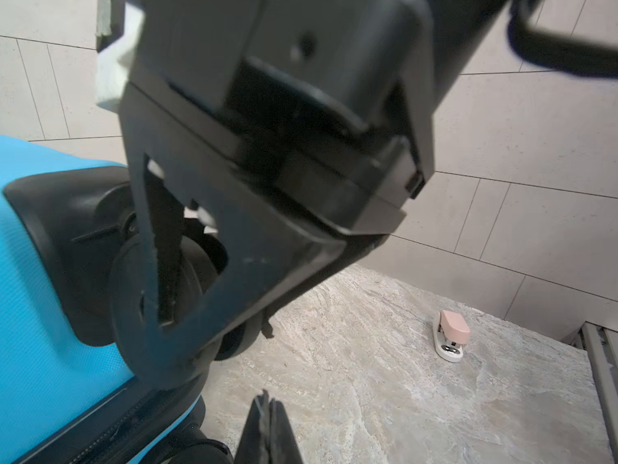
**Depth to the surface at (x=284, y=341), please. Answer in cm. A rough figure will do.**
About 34 cm from the camera.

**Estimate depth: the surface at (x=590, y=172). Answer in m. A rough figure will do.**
Looks like 0.44 m.

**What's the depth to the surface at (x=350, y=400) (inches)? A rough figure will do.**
Close to 11 in.

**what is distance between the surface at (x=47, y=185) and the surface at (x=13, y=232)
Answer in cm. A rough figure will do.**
Estimated: 2 cm.

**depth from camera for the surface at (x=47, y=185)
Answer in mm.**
Approximately 100 mm.

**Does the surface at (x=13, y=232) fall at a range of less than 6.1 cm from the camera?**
No

